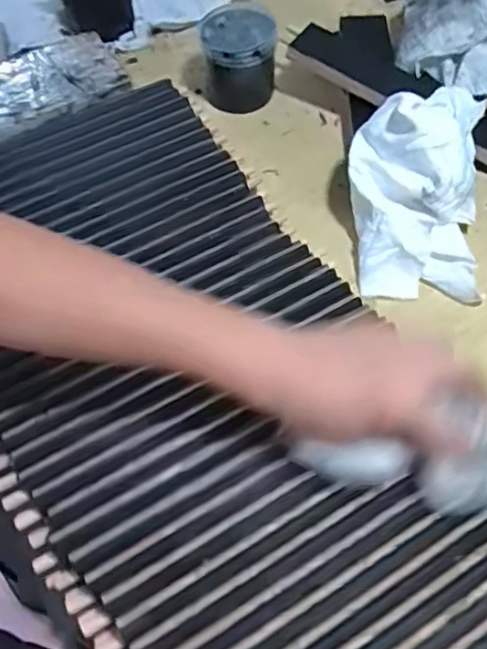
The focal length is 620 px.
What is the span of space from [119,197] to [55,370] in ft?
0.570

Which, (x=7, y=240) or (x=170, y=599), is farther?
(x=170, y=599)

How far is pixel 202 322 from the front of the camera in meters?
0.362

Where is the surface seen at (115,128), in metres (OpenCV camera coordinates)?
(-0.123, -0.188, 0.591)

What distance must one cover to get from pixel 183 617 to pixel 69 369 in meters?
0.192

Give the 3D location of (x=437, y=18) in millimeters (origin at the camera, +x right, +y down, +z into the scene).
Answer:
(209, -329, 659)

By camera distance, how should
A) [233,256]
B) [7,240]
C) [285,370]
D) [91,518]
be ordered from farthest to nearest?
1. [233,256]
2. [91,518]
3. [285,370]
4. [7,240]

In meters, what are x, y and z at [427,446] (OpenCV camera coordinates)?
(0.115, 0.076, 0.389)

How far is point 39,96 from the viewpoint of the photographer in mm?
588

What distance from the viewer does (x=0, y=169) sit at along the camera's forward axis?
22.49 inches

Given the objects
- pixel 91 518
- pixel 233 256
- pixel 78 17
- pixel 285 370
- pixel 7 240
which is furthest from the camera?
pixel 78 17

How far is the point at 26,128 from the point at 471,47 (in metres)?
0.456

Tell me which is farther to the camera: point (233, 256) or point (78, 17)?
point (78, 17)

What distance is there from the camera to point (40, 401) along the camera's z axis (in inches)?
17.76

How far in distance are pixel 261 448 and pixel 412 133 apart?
11.82 inches

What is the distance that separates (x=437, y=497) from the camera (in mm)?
410

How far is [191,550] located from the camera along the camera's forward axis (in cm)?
40.1

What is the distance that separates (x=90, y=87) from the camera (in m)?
0.602

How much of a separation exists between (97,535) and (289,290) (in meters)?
0.233

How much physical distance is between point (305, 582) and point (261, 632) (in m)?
0.040

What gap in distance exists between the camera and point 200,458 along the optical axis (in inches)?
16.92

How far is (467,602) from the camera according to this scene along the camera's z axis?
15.07 inches
